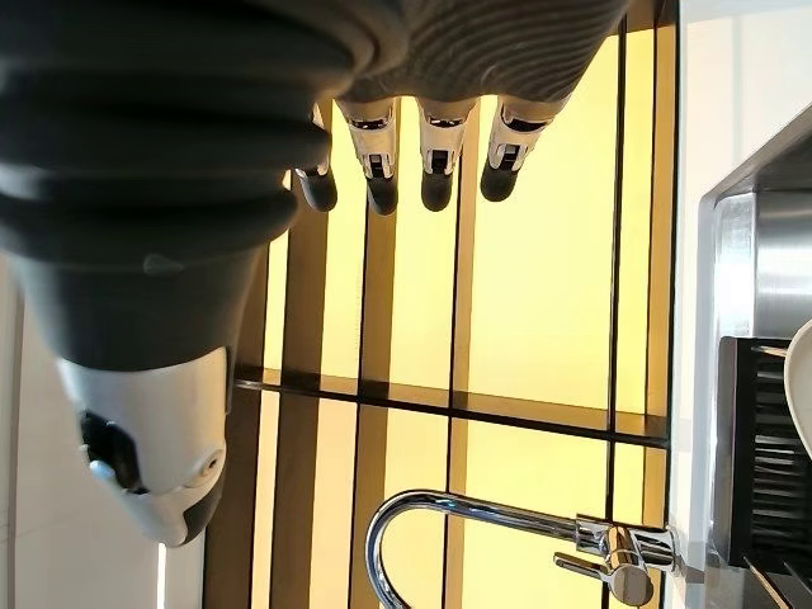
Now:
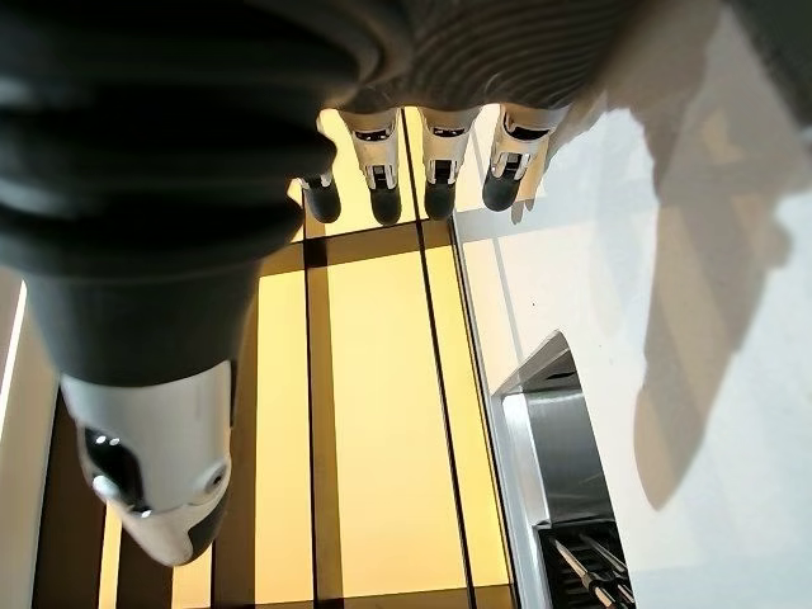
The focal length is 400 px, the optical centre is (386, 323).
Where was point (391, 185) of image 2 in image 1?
moved
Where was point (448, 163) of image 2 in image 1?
moved
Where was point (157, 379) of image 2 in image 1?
on the gripper
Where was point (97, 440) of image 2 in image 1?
on the gripper
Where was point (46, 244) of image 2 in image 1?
on the gripper
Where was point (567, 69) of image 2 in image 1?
on the gripper
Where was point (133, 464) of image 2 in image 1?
on the gripper
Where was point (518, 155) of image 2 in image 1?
moved
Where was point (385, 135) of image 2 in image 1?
moved
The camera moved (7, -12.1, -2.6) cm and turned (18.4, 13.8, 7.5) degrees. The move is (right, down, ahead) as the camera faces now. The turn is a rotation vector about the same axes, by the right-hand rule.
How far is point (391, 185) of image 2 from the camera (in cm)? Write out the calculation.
Match in image 1: it moved, so can't triangulate
Depth by eye ≈ 16.5 cm
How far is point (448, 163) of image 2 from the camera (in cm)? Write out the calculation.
Match in image 1: it moved, so can't triangulate
Depth by eye ≈ 14.6 cm
